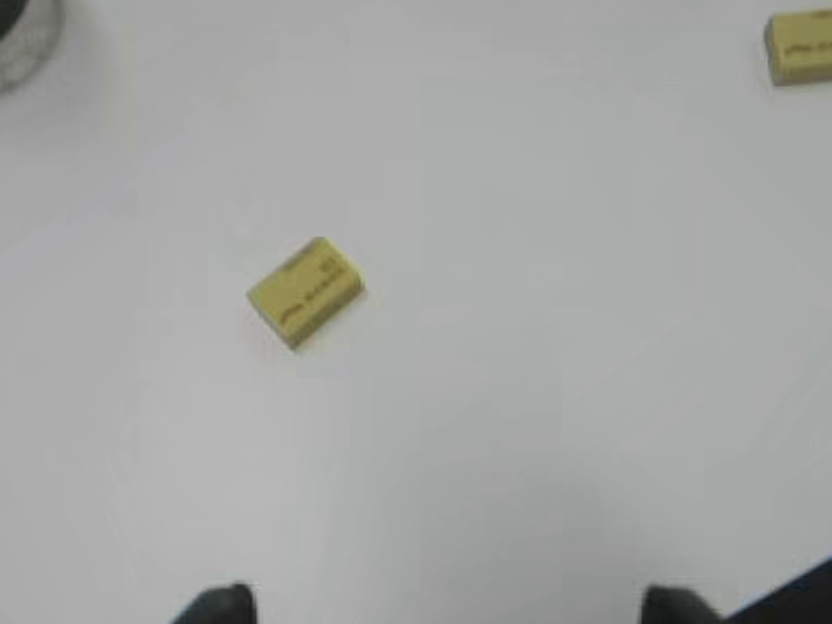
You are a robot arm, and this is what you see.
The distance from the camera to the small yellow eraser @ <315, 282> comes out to 34.8 centimetres.
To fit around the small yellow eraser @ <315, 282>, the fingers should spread 3.1 centimetres.
